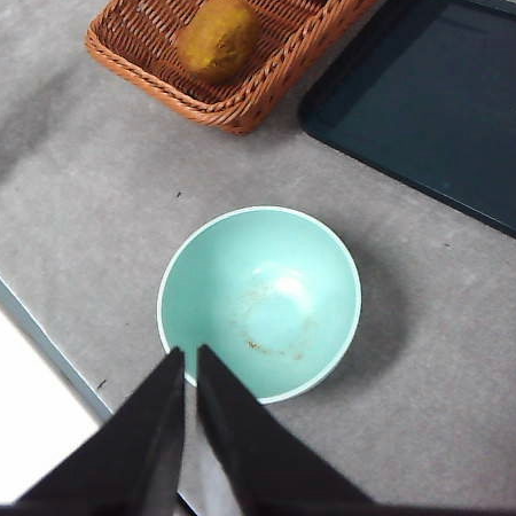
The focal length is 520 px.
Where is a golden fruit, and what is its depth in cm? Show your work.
Pixel: (219, 37)
Edges: (189, 74), (251, 7)
Apparent size = √((251 - 189)² + (74 - 7)²) = 91 px
Physical size ≈ 7.0 cm
Distance = focal length · physical size / apparent size = 520 · 7.0 / 91 = 40.0 cm
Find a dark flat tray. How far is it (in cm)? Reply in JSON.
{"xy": [437, 93], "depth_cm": 37.2}
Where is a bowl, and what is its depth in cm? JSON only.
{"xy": [259, 301], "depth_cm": 35.3}
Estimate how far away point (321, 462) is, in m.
0.075
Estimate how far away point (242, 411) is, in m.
0.089
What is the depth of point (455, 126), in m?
0.356
